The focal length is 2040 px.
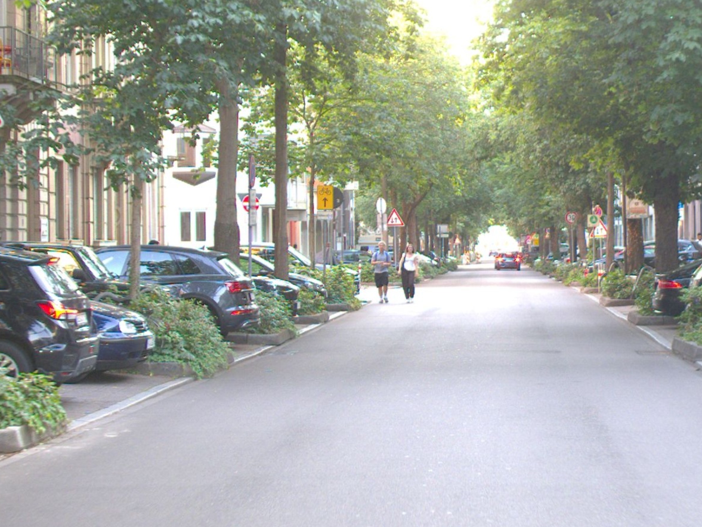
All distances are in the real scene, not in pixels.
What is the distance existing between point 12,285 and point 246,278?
1266cm

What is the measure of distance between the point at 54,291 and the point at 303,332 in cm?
1672

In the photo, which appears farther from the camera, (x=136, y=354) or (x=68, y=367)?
(x=136, y=354)

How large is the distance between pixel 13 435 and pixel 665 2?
620 inches

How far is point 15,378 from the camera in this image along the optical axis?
17.3 metres

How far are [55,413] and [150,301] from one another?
8980 millimetres

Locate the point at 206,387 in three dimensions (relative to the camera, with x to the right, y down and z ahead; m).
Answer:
(-1.73, 1.47, 24.47)

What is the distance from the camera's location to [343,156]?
5257cm

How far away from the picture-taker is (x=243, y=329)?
32.8 m

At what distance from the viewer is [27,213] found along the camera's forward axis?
143ft

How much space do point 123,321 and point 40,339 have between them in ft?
11.0

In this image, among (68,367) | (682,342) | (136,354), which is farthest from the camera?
(682,342)

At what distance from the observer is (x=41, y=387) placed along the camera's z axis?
17.5 meters

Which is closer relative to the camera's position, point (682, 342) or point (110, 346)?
point (110, 346)

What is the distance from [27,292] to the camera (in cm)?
2026

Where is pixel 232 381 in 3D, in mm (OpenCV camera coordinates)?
(-1482, 1452, 25530)

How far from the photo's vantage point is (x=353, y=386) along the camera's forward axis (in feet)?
78.9

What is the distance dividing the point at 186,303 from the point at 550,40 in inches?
958

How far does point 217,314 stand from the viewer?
27.3 metres

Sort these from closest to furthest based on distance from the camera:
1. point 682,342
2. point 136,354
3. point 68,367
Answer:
point 68,367 < point 136,354 < point 682,342

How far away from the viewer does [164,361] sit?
1006 inches

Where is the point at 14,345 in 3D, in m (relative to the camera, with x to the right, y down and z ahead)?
(-3.31, 0.81, 20.24)
